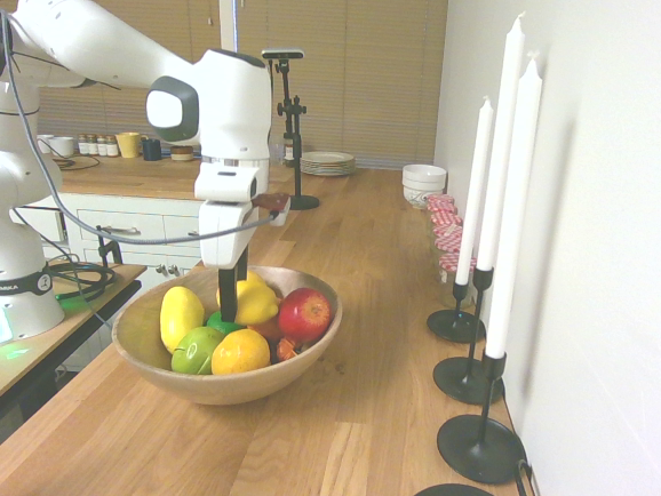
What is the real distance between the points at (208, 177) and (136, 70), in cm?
30.1
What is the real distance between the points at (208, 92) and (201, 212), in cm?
14.7
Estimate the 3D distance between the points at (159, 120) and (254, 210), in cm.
17.3
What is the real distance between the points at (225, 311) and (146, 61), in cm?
41.0
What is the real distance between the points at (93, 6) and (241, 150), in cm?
35.7
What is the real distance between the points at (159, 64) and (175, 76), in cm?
17.1
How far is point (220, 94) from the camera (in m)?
0.53
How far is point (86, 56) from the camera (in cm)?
64.9
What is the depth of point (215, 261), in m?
0.52
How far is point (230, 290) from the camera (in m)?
0.59
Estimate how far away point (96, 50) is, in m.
0.65
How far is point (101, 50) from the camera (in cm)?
65.2
